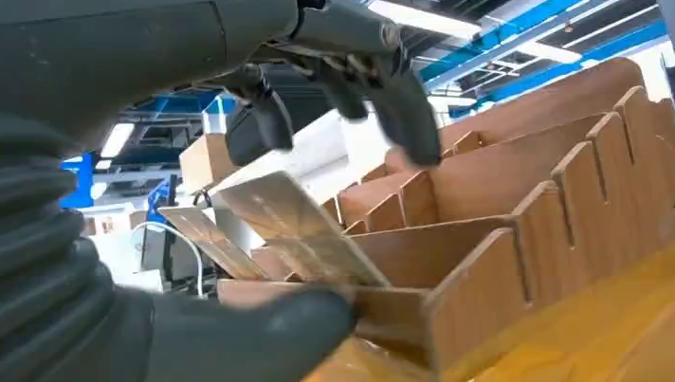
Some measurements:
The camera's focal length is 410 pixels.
Determine whether the point at (x=491, y=242) or the card at (x=300, y=227) is closer to the camera. point at (x=491, y=242)
Which is further off, the point at (x=529, y=252) or the point at (x=615, y=145)? point at (x=615, y=145)
Give me the depth of the point at (x=491, y=352). (Unit: inches) Just the number. 3.8
I'm checking: the point at (x=536, y=203) further than 2 inches from the camera? Yes.
Compute the depth of the point at (x=495, y=204) in camera coordinates. (Unit: inches) Just the number. 7.6
